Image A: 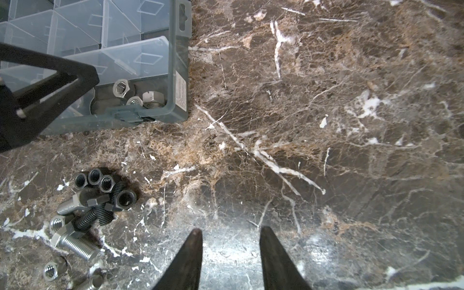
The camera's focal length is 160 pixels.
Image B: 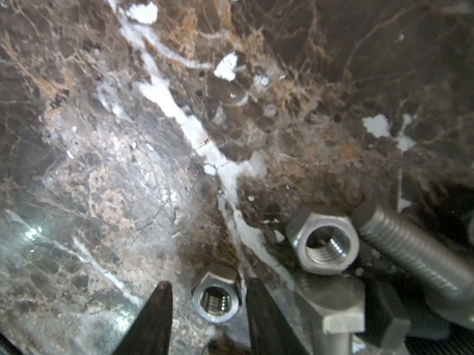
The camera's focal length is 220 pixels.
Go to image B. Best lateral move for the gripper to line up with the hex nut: right.
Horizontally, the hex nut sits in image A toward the left.
